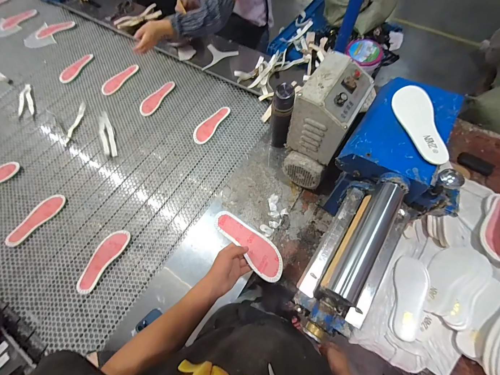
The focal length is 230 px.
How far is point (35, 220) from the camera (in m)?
0.817
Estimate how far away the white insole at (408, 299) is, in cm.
64.4
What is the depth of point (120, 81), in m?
1.101
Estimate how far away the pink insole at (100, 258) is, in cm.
76.8
